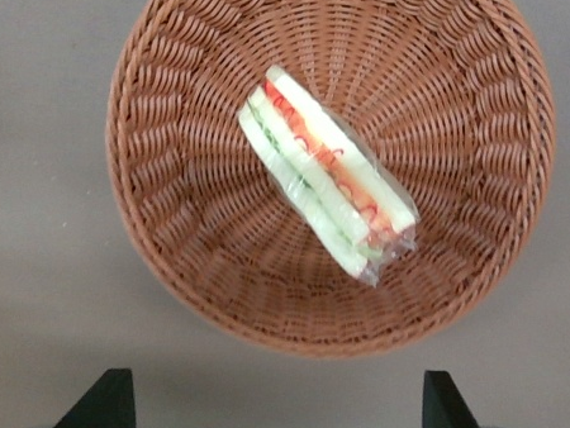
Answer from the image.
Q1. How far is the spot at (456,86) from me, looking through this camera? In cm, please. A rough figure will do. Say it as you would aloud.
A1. thirty-four centimetres

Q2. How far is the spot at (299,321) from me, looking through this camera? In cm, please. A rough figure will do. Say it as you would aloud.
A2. thirty-seven centimetres

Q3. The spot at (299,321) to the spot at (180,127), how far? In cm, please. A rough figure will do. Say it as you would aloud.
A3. seventeen centimetres

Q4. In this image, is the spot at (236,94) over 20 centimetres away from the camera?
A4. yes

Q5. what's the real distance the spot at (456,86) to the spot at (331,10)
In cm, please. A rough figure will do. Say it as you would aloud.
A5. ten centimetres

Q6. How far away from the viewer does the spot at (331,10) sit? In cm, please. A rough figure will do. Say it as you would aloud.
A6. thirty-three centimetres

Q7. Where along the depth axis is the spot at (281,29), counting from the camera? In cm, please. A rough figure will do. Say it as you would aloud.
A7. thirty-four centimetres

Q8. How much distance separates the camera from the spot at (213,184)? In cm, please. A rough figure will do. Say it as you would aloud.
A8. thirty-eight centimetres

